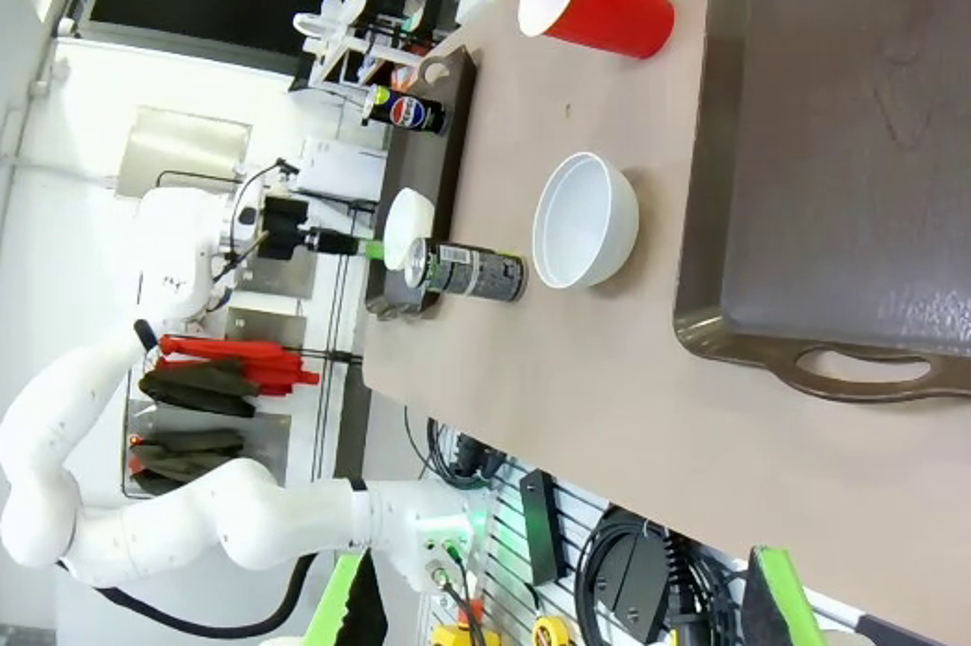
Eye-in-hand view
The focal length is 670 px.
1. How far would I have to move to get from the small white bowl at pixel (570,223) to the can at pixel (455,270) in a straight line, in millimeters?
around 129 millimeters
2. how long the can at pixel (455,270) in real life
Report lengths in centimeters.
around 12 centimeters
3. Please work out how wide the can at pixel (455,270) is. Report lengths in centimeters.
around 5 centimeters
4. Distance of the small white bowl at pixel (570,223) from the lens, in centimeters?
around 58 centimeters
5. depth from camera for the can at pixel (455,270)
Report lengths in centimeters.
around 64 centimeters
